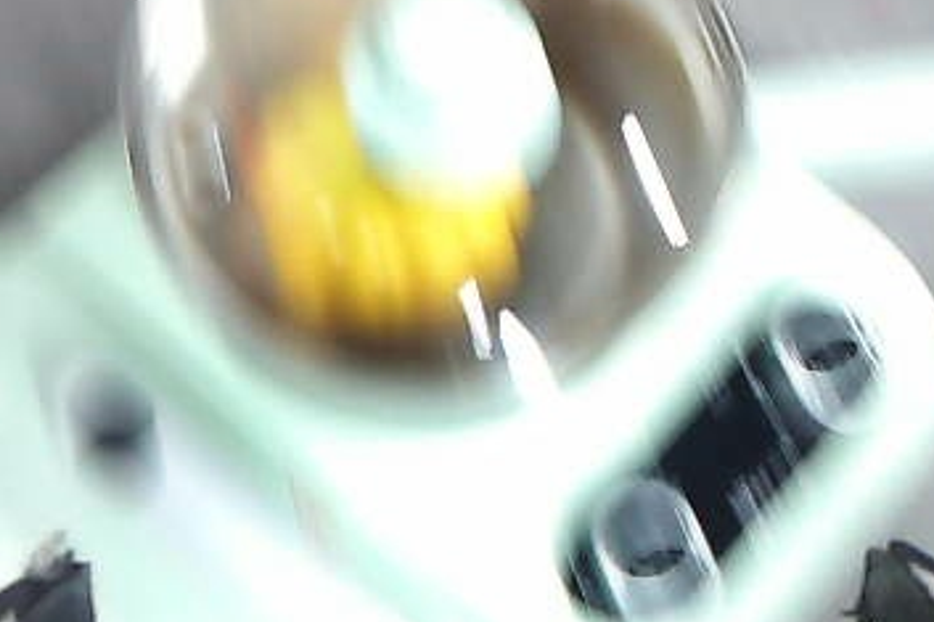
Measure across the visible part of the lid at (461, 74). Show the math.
Actual size ≈ 4.9 cm
Opposite edges: (344, 84), (550, 67)
Size in pixels = √((550 − 344)² + (84 − 67)²) = 207 px
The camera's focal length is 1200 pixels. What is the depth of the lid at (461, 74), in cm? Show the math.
Distance from the camera = focal length × actual size / size in pixels = 1200 × 4.9 / 207 = 28.4 cm
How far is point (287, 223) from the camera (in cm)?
30.2
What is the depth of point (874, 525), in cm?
43.1
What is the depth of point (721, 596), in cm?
36.3
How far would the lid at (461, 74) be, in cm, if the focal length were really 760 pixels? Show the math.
Distance from the camera = focal length × actual size / size in pixels = 760 × 4.9 / 207 = 18.0 cm
